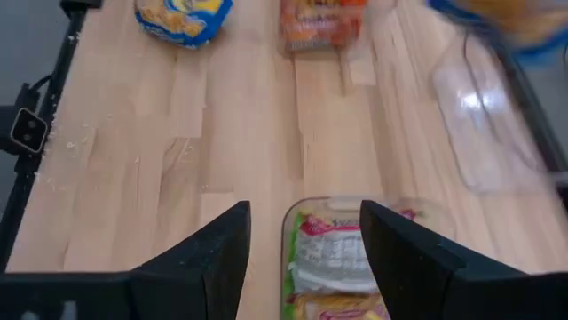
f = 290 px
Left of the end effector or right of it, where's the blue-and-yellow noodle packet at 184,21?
left
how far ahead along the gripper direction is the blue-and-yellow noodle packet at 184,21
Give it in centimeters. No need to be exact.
38 centimetres
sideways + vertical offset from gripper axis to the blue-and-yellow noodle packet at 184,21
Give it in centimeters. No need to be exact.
16 centimetres to the left; 10 centimetres up
